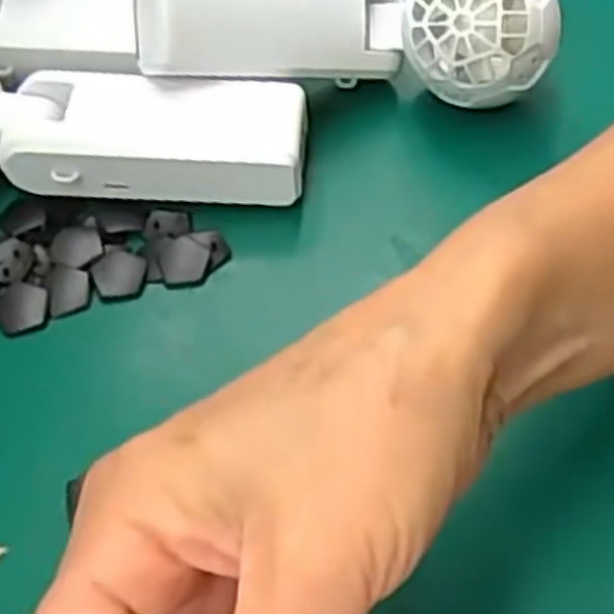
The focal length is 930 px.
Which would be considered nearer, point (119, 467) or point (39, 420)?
point (119, 467)

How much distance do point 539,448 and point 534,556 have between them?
0.101 feet

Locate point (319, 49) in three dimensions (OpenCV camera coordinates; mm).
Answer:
(6, -102, 364)

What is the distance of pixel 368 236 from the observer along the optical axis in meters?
0.352

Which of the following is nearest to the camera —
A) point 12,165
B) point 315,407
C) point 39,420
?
point 315,407

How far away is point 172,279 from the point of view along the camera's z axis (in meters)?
0.345

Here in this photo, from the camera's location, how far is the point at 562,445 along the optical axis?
0.268m

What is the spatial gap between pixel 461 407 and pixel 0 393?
18.5 centimetres

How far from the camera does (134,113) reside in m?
0.351

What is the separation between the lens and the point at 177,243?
0.350 m

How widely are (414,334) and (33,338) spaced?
183mm

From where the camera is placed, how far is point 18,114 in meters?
0.354

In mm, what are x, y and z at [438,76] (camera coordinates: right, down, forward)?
(52, -91, 359)

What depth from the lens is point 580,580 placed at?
262 mm

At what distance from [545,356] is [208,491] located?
0.294 feet

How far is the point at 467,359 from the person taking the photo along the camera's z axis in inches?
7.61

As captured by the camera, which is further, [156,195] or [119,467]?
[156,195]

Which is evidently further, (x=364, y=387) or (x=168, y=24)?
(x=168, y=24)

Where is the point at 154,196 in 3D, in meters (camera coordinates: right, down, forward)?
(-0.055, -0.042, 0.357)

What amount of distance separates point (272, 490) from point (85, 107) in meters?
0.218

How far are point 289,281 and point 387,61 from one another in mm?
106

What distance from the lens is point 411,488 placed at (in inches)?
7.09

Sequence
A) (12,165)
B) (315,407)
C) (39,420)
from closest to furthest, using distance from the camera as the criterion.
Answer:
(315,407) → (39,420) → (12,165)
